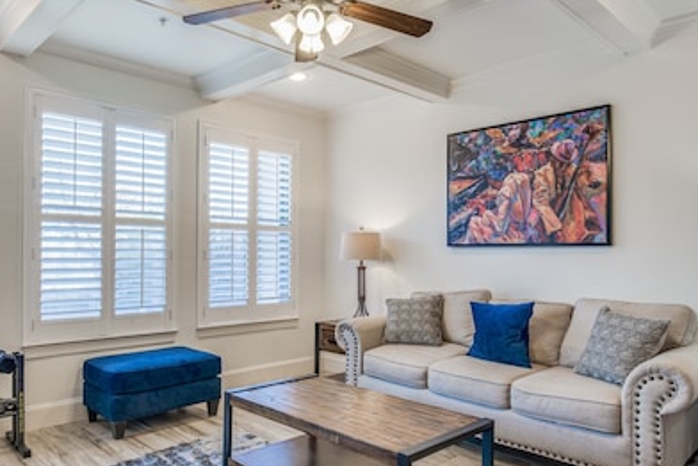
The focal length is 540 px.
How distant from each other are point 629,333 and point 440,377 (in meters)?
1.14

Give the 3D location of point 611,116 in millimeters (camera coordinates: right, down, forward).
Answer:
(1799, -798, 3910)

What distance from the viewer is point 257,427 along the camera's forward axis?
381cm

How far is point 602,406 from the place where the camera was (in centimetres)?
292

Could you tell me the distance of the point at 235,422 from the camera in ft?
13.0

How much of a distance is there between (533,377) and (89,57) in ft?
12.5

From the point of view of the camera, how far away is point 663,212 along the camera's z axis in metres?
3.70

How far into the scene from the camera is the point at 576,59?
160 inches

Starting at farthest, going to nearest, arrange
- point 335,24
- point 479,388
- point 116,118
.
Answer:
point 116,118 > point 479,388 > point 335,24

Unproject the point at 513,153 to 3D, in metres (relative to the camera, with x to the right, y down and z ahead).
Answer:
(1.27, -0.61, 4.34)

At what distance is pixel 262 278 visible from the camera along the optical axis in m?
5.23

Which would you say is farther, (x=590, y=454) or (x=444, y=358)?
(x=444, y=358)

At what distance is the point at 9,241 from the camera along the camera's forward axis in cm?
362

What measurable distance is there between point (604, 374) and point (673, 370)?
0.51 metres

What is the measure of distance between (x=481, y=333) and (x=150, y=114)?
122 inches

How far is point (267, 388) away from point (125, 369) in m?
1.20

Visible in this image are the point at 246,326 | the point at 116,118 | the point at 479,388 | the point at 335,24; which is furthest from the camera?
the point at 246,326

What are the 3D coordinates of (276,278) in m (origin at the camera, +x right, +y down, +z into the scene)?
(-0.73, 0.46, 5.36)

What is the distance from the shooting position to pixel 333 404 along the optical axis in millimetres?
2802

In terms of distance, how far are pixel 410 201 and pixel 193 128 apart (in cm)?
207

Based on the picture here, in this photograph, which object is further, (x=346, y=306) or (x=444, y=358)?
(x=346, y=306)

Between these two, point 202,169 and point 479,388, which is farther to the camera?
point 202,169

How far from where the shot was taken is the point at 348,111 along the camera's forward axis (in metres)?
5.66
